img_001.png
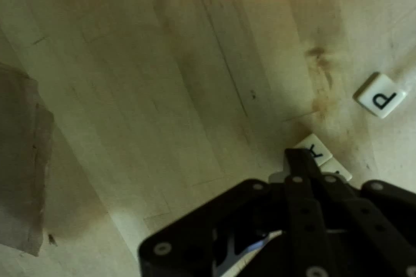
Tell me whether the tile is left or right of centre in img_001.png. Right
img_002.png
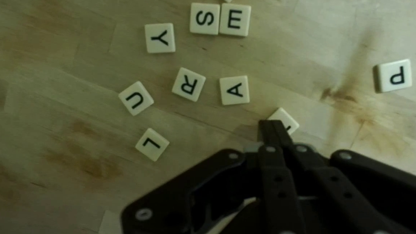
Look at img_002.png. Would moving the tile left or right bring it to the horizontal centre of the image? Right
